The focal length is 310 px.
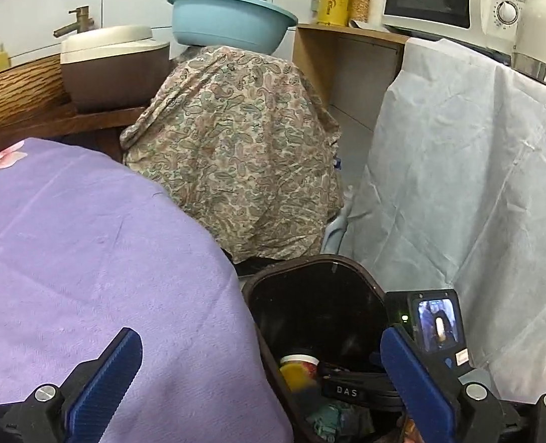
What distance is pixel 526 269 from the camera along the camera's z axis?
0.920ft

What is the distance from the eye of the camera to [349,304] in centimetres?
50.1

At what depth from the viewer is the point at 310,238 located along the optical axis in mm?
915

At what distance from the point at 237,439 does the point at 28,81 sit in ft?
2.61

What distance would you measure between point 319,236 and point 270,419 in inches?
30.81

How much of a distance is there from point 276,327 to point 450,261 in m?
0.33

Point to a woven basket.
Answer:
[13,92]

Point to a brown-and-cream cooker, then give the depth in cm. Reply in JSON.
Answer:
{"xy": [111, 68], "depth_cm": 50.2}

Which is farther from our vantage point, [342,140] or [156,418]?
[342,140]

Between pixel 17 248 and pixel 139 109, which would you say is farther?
pixel 139 109

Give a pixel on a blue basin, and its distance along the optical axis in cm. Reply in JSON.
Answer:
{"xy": [227, 18], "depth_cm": 58.7}

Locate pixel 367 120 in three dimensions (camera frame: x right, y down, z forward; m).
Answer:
(0.324, -0.350, 0.987)

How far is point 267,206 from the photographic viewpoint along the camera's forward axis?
79.3 cm

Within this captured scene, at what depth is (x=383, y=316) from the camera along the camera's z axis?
1.405 ft

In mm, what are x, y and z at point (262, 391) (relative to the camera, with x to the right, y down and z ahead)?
(-5, 97, 158)

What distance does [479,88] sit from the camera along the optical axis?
1.175 ft

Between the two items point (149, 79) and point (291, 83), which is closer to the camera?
point (149, 79)

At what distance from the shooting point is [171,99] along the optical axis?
23.17 inches

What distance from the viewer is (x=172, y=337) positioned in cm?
17.4

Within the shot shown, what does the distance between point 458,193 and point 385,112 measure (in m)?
0.23
